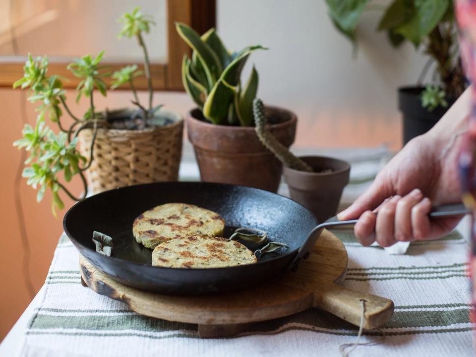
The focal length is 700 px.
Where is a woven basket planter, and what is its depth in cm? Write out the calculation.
Location: (134, 154)
Edges: (88, 169), (181, 144)
Span in pixels = √((181 - 88)² + (169 - 144)²) = 96 px
Real span ≈ 12.4 cm
Distance from the camera = focal length · real span / span in pixels = 700 · 12.4 / 96 = 90.4 cm
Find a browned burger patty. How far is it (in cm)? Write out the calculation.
Location: (201, 253)
Edges: (152, 253), (253, 253)
Span in pixels = 253 - 152 = 101 px
Real span ≈ 10.2 cm
Distance from the camera = focal length · real span / span in pixels = 700 · 10.2 / 101 = 70.7 cm
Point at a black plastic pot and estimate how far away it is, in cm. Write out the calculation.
Location: (417, 113)
Edges: (417, 87), (418, 135)
Span in pixels = √((418 - 417)² + (135 - 87)²) = 48 px
Real span ≈ 7.1 cm
Distance from the camera = focal length · real span / span in pixels = 700 · 7.1 / 48 = 103.5 cm
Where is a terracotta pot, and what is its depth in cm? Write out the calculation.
Location: (240, 150)
Edges: (194, 149), (288, 146)
Span in pixels = √((288 - 194)² + (149 - 146)²) = 94 px
Real span ≈ 12.0 cm
Distance from the camera = focal length · real span / span in pixels = 700 · 12.0 / 94 = 89.4 cm
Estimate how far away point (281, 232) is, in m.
0.78
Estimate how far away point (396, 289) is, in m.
0.74
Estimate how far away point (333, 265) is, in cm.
73.0
